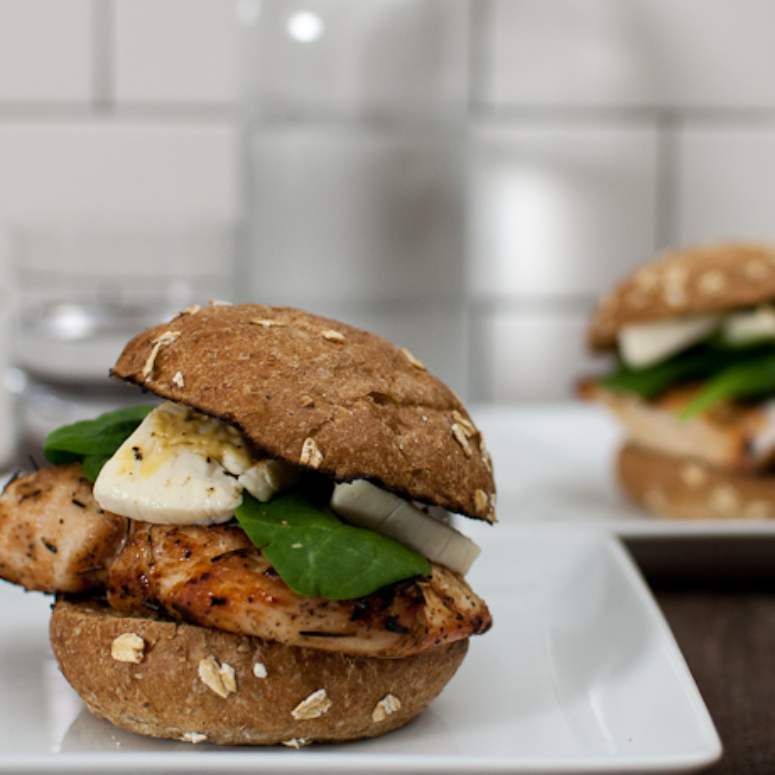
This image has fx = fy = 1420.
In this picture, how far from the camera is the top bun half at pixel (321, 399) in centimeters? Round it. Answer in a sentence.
The picture puts the top bun half at pixel (321, 399) at a depth of 34cm.
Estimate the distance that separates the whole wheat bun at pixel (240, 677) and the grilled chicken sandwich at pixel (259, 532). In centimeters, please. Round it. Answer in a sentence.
As the crow flies, the whole wheat bun at pixel (240, 677) to the grilled chicken sandwich at pixel (259, 532) is 3cm.
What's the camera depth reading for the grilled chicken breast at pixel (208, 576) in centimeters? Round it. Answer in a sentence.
The camera is separated from the grilled chicken breast at pixel (208, 576) by 33cm.
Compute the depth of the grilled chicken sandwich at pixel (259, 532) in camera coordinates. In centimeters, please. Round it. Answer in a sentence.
Looking through the camera, the grilled chicken sandwich at pixel (259, 532) is about 33cm away.
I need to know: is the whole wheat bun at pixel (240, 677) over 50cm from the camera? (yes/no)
No.
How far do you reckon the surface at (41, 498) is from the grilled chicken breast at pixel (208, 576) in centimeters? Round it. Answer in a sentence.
The straight-line distance between the surface at (41, 498) and the grilled chicken breast at pixel (208, 576) is 6cm.
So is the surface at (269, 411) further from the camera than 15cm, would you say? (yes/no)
Yes.
